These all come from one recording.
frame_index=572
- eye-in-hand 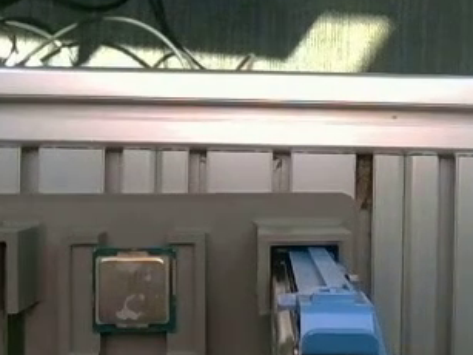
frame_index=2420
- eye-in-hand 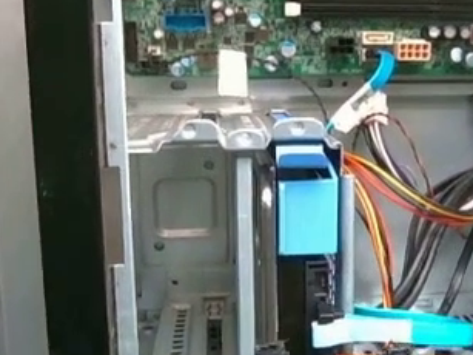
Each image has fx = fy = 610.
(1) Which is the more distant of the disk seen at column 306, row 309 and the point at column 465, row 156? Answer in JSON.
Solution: {"result": "point at column 465, row 156"}
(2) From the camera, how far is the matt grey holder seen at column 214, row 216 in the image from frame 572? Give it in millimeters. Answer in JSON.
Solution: {"result_mm": 284}
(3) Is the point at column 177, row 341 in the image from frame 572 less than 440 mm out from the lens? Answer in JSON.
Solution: {"result": true}
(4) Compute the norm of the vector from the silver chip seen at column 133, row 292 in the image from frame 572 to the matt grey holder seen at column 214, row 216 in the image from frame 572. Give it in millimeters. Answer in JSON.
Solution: {"result_mm": 49}
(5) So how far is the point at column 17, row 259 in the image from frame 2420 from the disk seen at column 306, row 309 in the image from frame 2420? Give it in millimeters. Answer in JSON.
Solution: {"result_mm": 216}
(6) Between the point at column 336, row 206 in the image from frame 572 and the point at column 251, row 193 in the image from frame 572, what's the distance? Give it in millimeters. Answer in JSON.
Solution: {"result_mm": 40}
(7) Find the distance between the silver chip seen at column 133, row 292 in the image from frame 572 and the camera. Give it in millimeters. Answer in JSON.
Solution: {"result_mm": 275}
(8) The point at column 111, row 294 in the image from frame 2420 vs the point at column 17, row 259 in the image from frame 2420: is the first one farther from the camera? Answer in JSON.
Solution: {"result": false}
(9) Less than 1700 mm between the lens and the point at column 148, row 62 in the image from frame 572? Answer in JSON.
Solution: {"result": true}
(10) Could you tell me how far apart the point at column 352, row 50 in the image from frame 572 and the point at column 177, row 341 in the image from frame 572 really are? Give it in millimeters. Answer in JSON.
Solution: {"result_mm": 900}
